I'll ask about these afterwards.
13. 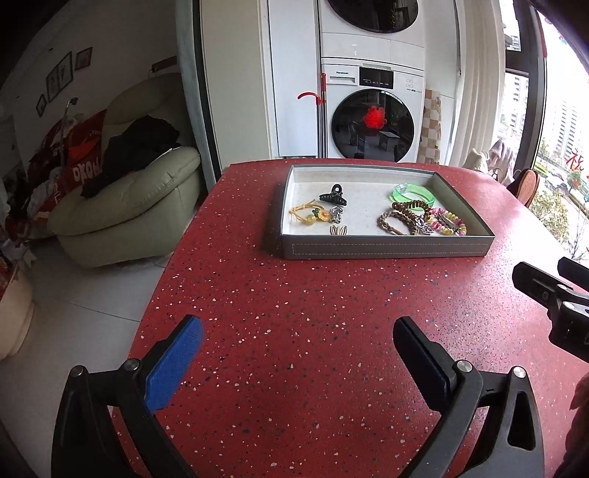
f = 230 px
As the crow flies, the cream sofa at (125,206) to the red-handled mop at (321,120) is 965 millimeters.
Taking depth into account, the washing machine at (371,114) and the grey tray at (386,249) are 1157 millimeters apart.
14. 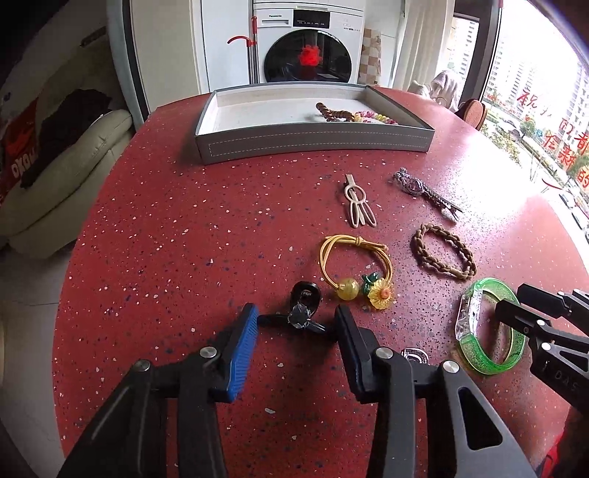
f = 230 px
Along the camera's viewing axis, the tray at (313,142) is 224 millimeters out.
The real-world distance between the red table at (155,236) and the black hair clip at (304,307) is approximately 140 millimeters.
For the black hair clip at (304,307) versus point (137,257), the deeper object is point (137,257).
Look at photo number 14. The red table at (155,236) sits 166 millimeters from the camera.
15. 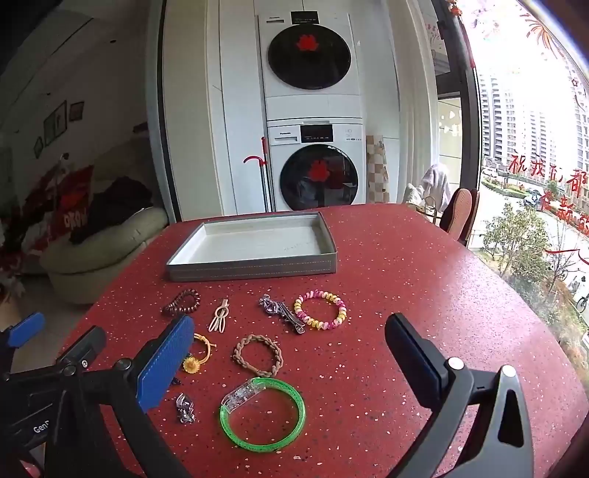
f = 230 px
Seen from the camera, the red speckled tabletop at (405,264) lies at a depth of 361 millimeters.
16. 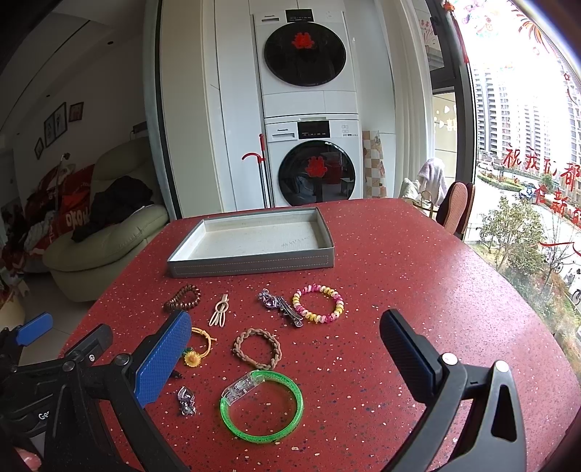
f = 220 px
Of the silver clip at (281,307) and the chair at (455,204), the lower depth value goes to the silver clip.
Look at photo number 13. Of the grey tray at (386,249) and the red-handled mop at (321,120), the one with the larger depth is the red-handled mop.
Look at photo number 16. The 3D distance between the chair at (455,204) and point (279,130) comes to 1054 millimeters.
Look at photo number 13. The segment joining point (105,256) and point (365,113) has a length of 1610 millimeters.
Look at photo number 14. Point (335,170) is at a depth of 214 millimeters.
